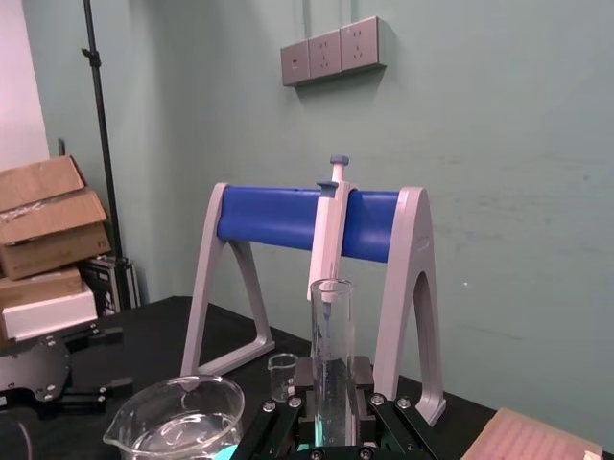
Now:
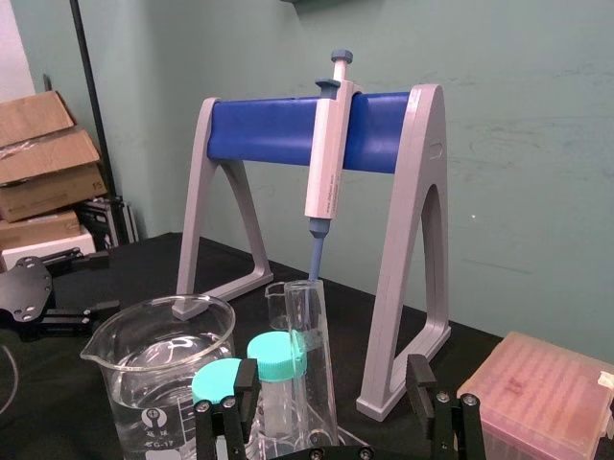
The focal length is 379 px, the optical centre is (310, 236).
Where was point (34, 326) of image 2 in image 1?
[52, 404]
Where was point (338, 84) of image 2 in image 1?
[336, 185]
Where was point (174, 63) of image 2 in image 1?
[183, 134]
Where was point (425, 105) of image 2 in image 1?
[412, 205]
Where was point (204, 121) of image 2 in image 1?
[215, 203]
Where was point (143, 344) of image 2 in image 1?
[157, 423]
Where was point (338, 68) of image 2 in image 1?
[336, 170]
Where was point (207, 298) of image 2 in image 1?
[220, 379]
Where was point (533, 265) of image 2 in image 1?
[525, 332]
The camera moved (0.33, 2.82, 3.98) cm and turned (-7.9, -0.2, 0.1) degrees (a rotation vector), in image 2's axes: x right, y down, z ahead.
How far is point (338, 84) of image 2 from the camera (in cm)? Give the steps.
In image 1: (336, 185)
Lens distortion: small
With the camera's turn undone = (336, 185) rotated by (7.9, 0.2, -0.1) degrees = (338, 130)
Parallax in y = 130 - 84 = 46 px
Pixels from centre = 130 - 236 = -106 px
Depth = (focal length * move down - pixels from centre * move ahead) / parallax = (379 * 2.82 - (-106) * 3.98) / 46 = (1068.78 - (-421.88)) / 46 = 1490.66 / 46 = 32.4 cm
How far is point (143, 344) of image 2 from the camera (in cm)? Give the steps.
In image 1: (157, 423)
Lens distortion: small
With the camera's turn undone = (157, 423) rotated by (7.9, 0.2, -0.1) degrees = (167, 362)
Parallax in x = 167 - 143 = 24 px
Pixels from centre = 167 - 310 = -143 px
Depth = (focal length * move right - pixels from centre * move ahead) / parallax = (379 * 0.33 - (-143) * 3.98) / 24 = (125.07 - (-569.14)) / 24 = 694.21 / 24 = 28.9 cm
